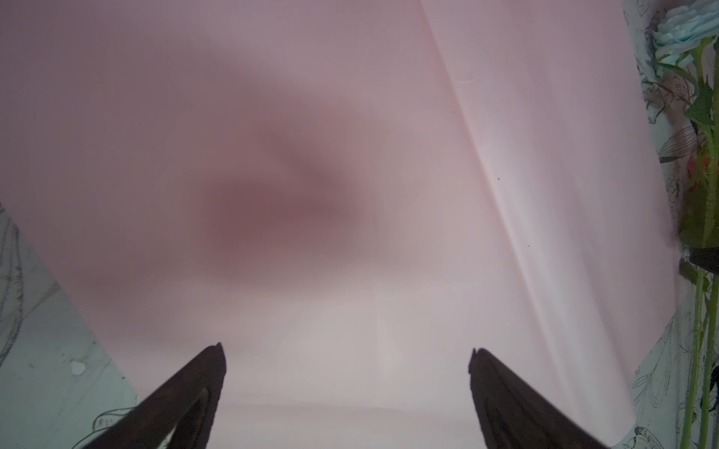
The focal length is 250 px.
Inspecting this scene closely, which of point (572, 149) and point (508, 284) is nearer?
point (508, 284)

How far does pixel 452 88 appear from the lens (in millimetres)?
191

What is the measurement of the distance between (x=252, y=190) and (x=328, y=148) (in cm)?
5.1

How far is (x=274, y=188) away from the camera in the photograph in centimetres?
14.7

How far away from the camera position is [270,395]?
0.146m

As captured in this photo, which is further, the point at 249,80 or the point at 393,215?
the point at 393,215

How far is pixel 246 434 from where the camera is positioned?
142 mm

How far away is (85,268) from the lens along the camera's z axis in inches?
4.63

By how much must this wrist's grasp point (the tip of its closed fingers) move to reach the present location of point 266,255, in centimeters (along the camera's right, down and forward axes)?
(-4.4, -3.1, 5.1)

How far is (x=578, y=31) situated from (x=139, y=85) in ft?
1.199

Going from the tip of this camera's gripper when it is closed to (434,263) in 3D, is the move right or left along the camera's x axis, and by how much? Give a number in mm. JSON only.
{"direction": "right", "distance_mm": 67}

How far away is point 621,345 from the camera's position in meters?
0.275

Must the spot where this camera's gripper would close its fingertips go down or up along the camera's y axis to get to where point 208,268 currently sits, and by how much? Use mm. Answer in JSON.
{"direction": "up", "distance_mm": 26}

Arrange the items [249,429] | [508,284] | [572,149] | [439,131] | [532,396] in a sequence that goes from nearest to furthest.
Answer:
[532,396] < [249,429] < [439,131] < [508,284] < [572,149]

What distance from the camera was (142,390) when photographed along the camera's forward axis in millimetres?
125

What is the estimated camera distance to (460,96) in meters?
0.193

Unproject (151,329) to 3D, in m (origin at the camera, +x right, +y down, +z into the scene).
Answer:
(-0.097, 0.052, 0.127)

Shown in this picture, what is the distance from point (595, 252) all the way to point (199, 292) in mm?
354

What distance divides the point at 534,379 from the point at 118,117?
0.348m

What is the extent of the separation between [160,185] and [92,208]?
0.097 ft

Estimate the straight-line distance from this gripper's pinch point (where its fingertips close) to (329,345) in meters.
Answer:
0.069

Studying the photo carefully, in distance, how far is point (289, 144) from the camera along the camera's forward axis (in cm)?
14.9

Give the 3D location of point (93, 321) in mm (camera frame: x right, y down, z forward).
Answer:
(-118, 45, 119)

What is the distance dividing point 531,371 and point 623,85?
0.985ft

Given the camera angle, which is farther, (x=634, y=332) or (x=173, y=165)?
(x=634, y=332)

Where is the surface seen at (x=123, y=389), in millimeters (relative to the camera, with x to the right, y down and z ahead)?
(-108, 78, 123)

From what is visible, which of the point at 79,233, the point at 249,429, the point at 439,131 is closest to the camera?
the point at 79,233
